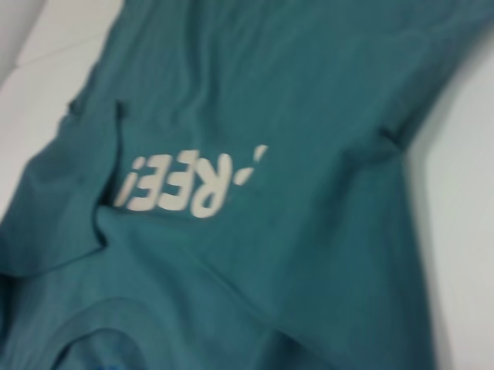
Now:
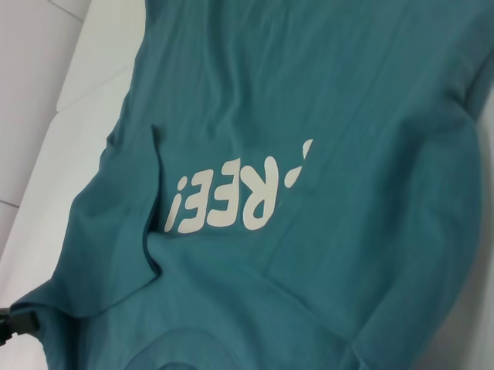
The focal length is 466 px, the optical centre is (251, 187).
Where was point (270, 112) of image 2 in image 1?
[232, 112]
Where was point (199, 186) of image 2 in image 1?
[154, 168]
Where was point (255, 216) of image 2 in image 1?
[203, 205]
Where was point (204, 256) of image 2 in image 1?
[150, 235]
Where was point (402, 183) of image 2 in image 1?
[333, 199]
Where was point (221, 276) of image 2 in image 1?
[163, 255]
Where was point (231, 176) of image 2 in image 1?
[187, 164]
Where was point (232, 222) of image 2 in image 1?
[181, 208]
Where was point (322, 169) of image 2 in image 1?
[269, 174]
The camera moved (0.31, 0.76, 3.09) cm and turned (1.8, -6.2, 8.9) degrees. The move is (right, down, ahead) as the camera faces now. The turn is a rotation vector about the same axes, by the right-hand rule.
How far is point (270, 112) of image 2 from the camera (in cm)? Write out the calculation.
In image 1: (232, 112)
Lens distortion: small
With the camera's turn undone = (232, 112) rotated by (-1.8, 6.2, -8.9) degrees = (272, 127)
Disparity in y = 127 - 112 = 15 px
Pixels from centre = 127 - 187 = -60 px
Depth = (focal length * move down - pixels from centre * move ahead) / disparity = (466 * 0.76 - (-60) * 3.09) / 15 = (354.16 - (-185.4)) / 15 = 539.56 / 15 = 36.0 cm
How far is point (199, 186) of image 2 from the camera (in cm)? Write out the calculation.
In image 1: (154, 168)
Lens distortion: small
With the camera's turn undone = (154, 168) rotated by (-1.8, 6.2, -8.9) degrees = (205, 194)
Disparity in y = 194 - 186 = 8 px, too small to triangulate
Depth by eye: about 39.0 cm
